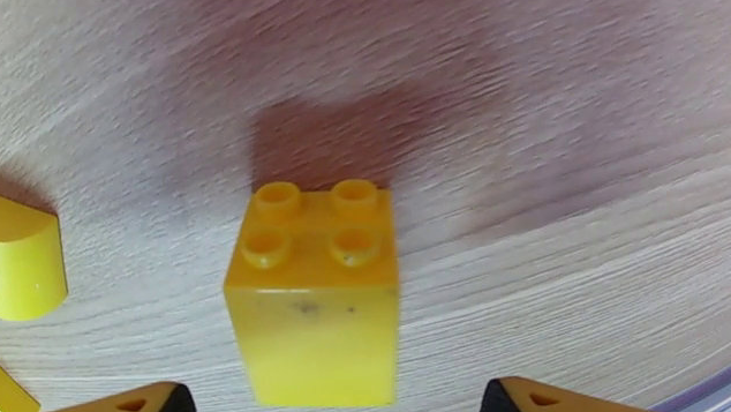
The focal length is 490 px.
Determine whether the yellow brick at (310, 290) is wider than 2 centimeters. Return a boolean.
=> True
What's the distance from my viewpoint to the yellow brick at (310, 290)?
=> 8.2 centimeters
